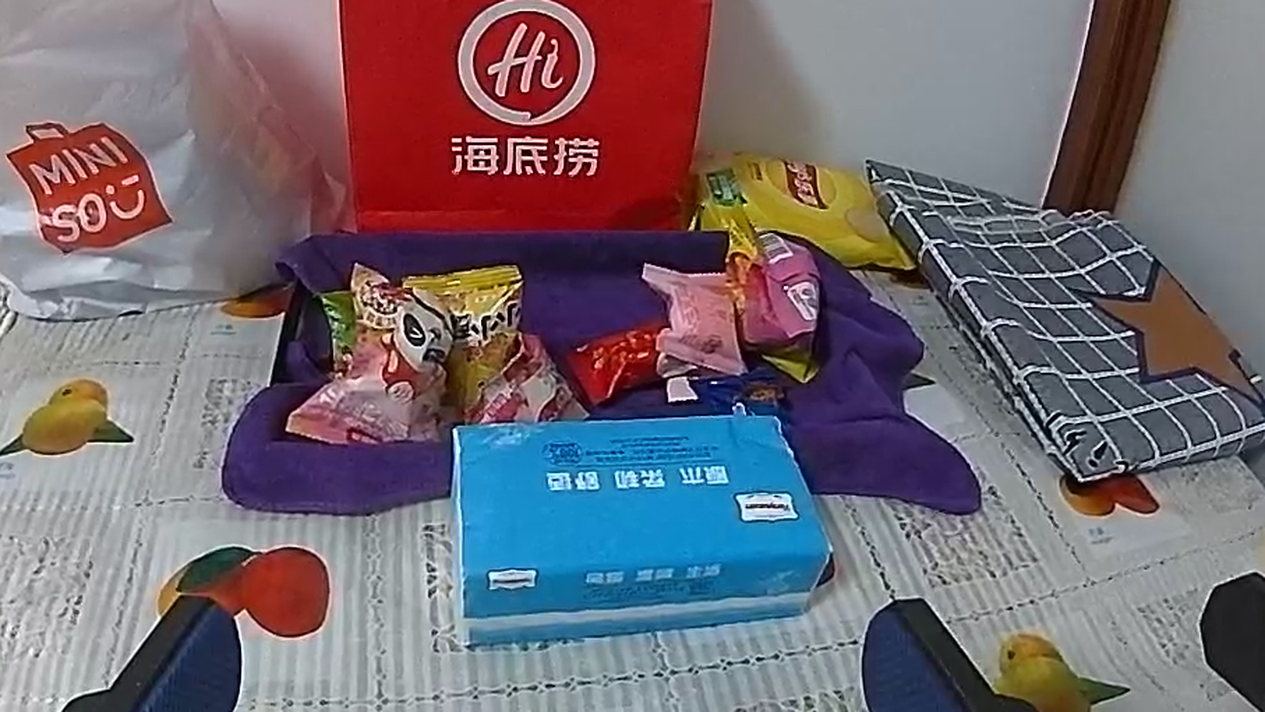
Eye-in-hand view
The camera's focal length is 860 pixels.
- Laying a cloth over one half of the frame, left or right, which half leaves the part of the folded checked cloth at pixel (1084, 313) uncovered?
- left
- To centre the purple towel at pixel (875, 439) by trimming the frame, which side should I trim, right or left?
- left
